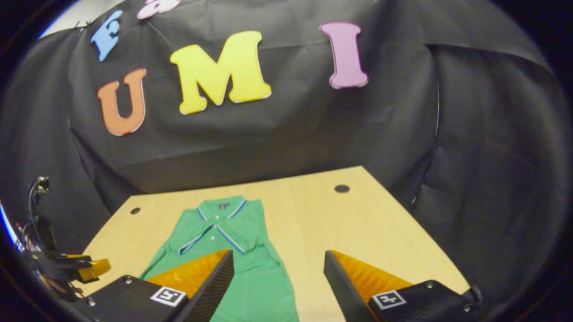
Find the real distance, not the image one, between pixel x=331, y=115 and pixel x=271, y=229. About 0.497 m, straight-line.
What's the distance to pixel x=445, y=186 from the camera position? It's about 0.669 m away.
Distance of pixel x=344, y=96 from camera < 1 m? Yes.
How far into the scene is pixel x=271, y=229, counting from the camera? It's 0.513 m away.
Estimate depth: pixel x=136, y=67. It's about 0.544 m away.
